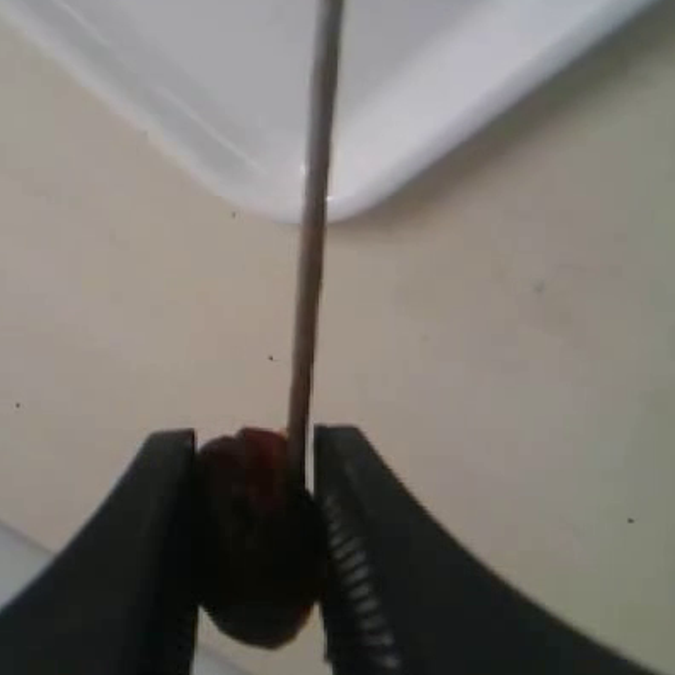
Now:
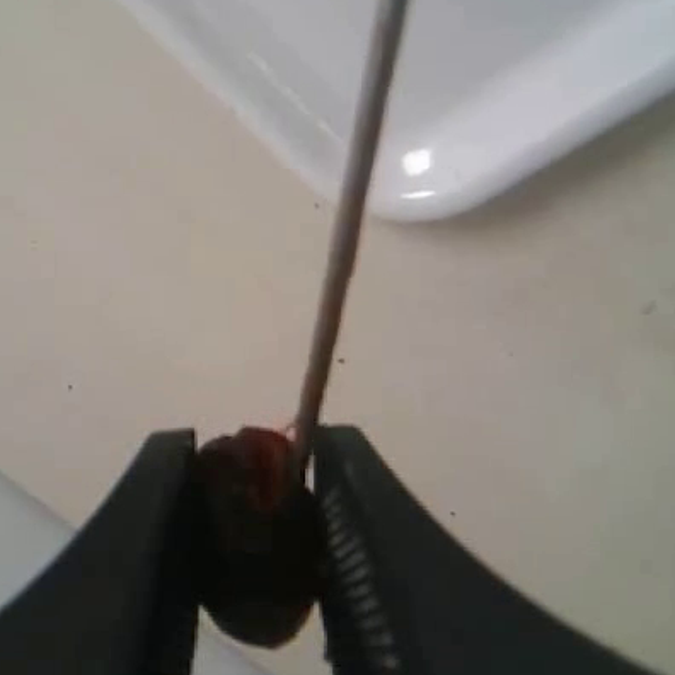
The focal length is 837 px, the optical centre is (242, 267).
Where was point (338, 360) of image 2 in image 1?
[269, 357]
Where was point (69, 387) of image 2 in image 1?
[17, 406]
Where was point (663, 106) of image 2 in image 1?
[529, 104]
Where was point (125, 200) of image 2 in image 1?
[53, 222]
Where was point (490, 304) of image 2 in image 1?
[400, 293]
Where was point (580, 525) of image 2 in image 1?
[505, 492]
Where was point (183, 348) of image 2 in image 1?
[123, 359]
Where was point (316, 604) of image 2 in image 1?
on the gripper
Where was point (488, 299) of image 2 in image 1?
[398, 289]
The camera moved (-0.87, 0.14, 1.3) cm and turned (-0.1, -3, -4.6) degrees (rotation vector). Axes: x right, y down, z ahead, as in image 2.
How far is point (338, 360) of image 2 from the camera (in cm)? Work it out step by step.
Match in image 1: (269, 357)
Lens distortion: small
Corrected for the turn = (269, 357) rotated by (0.1, 3, 4.6) degrees = (306, 359)
Parallax in x = 306 - 338 = -32 px
Pixels from centre = 306 - 242 = 64 px
Depth = (focal length · move right - pixels from centre · move ahead) / parallax = (837 · (-0.87) - 64 · 1.3) / (-32) = (-728.19 - 83.2) / (-32) = -811.39 / (-32) = 25.4 cm
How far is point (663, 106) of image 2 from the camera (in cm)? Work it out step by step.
Match in image 1: (529, 104)
Lens distortion: small
Corrected for the turn = (529, 104) rotated by (0.1, 3, 4.6) degrees = (592, 125)
Parallax in x = 592 - 663 = -71 px
Pixels from centre = 592 - 242 = 350 px
Depth = (focal length · move right - pixels from centre · move ahead) / parallax = (837 · (-0.87) - 350 · 1.3) / (-71) = (-728.19 - 455) / (-71) = -1183.19 / (-71) = 16.7 cm
